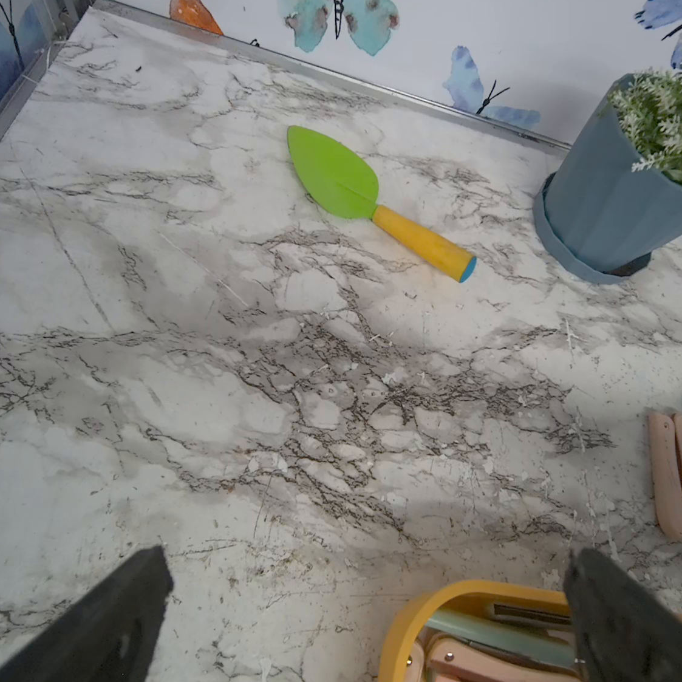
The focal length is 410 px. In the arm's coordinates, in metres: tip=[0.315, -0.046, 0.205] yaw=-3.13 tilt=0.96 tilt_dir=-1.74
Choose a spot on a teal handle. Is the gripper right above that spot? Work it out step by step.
Teal handle: at (550, 653)
Going straight down, the gripper lands at: (287, 558)
Gap right in the picture ≈ 0.154 m
Gap up in the picture ≈ -0.048 m
Picture right, in the arm's axes = (cos(yaw), sin(yaw)) = (cos(-3.13), sin(-3.13)) = (-1.000, -0.012)
Picture up, in the arm's axes = (-sin(yaw), cos(yaw)) = (0.012, -1.000)
Move = gap right × picture right + gap up × picture up = 0.154 × (-1.000, -0.012) + (-0.048) × (0.012, -1.000) = (-0.155, 0.046) m
Goal = tip + move = (0.315, -0.046) + (-0.155, 0.046) = (0.160, 0.000) m
Length of the move = √((-0.155)² + 0.046²) = 0.162 m
Lined up (within 0.02 m)? 0.162 ≥ 0.02, so no
